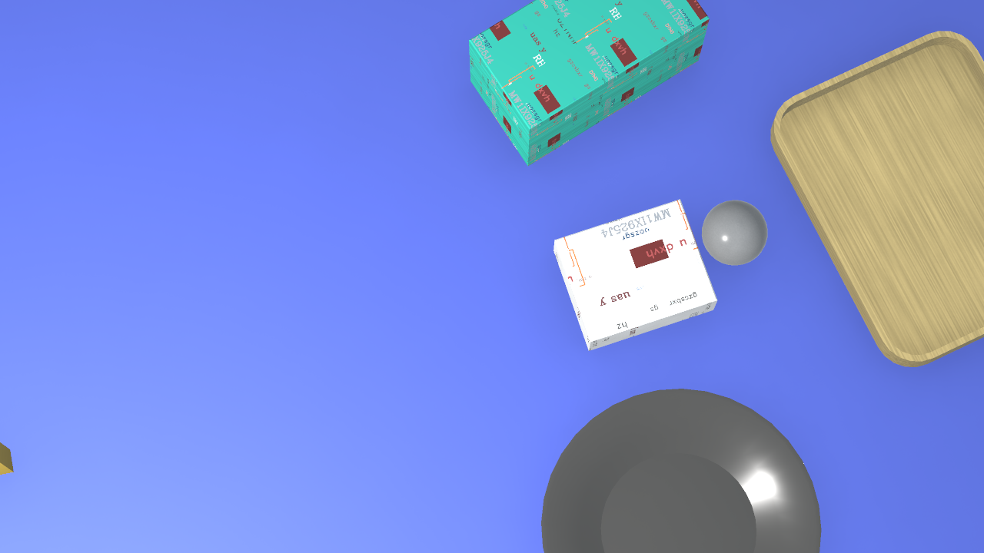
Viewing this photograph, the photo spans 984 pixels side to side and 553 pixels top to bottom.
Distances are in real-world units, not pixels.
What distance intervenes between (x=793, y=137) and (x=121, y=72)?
42.2 cm

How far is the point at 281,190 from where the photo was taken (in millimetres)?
1367

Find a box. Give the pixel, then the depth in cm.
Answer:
(579, 64), 130.4 cm

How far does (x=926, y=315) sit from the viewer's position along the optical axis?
1.343 meters

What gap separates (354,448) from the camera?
132.9 cm

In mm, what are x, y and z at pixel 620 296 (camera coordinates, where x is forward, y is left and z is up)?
(1321, -77, -12)

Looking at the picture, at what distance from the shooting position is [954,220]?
4.453 ft

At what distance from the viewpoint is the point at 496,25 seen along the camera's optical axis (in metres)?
1.309

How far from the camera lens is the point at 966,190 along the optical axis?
1.362 meters

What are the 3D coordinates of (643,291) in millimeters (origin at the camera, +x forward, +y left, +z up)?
(1322, -91, -9)

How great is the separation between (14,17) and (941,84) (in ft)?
1.917

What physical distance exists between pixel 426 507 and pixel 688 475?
158 millimetres

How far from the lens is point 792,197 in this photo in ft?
4.476

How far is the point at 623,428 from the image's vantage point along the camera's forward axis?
1.315 metres

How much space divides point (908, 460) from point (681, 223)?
19.7cm
